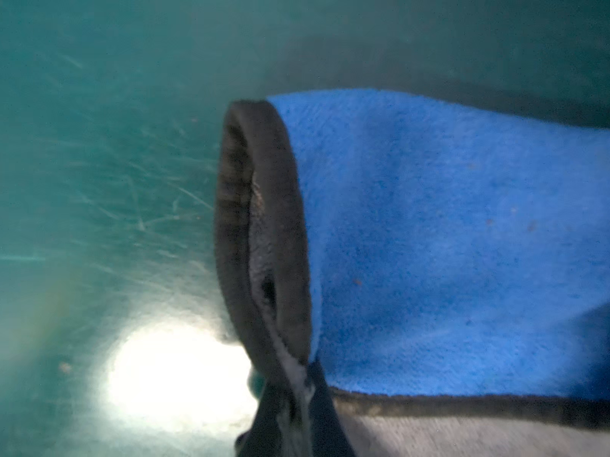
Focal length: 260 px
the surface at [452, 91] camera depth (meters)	0.087
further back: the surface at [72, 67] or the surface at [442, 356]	surface at [442, 356]
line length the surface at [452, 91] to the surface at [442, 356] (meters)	0.086
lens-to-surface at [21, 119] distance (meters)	0.076
